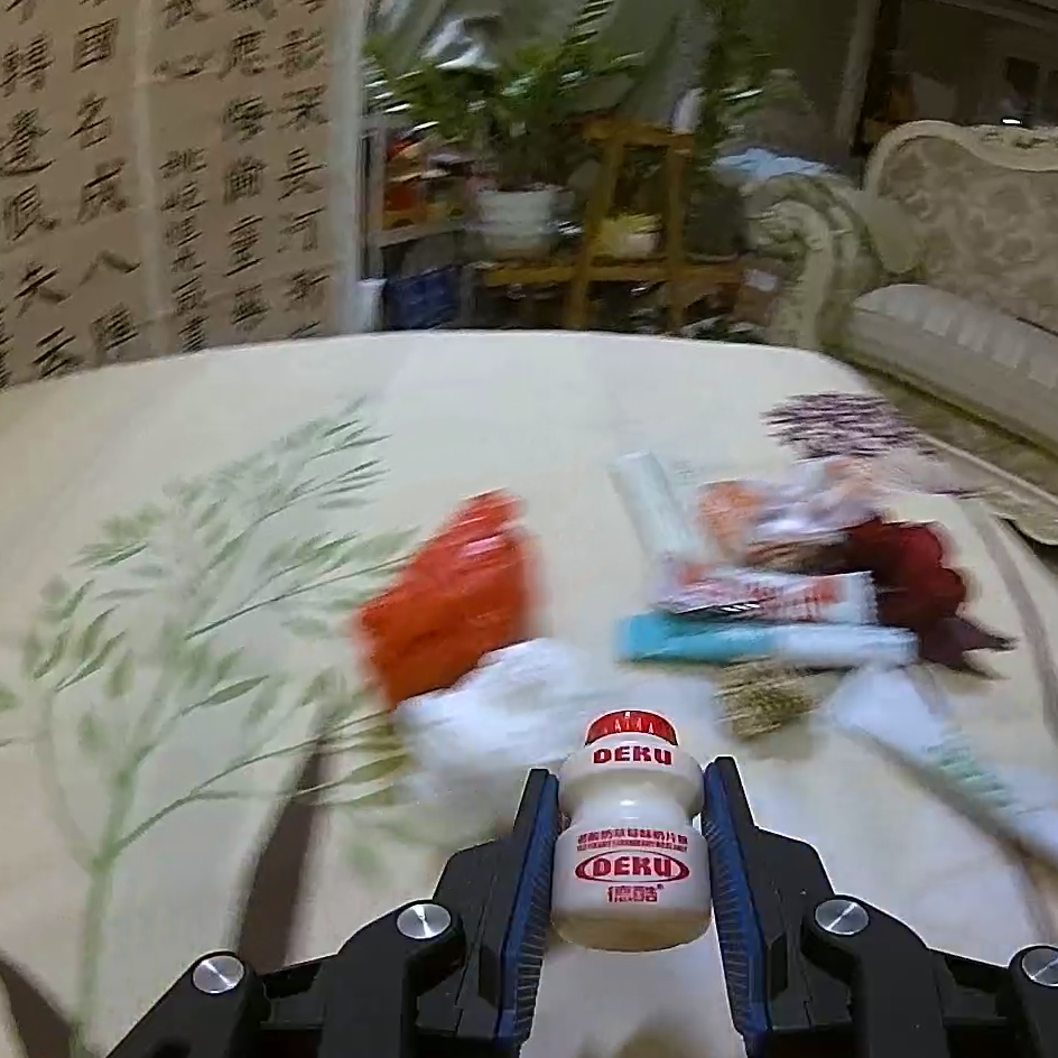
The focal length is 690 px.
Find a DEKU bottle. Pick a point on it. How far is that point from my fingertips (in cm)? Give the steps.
Where the fingertips would meet: at (627, 799), depth ~ 13.1 cm
DEKU bottle: at (630, 840), depth ~ 10.1 cm
Forward = object depth - fingertip depth = 10.1 - 13.1 = -3.0 cm
Right of the fingertips ~ 0.0 cm
Down from the fingertips ~ -0.1 cm
Total distance = sqrt(forward**2 + right**2 + down**2) = sqrt((-3.0)**2 + 0.0**2 + (-0.1)**2) = 3.0 cm
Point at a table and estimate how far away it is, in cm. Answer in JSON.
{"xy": [95, 876], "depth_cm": 13.0}
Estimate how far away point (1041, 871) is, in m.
0.167
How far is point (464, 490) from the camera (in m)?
0.282
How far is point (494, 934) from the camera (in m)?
0.077
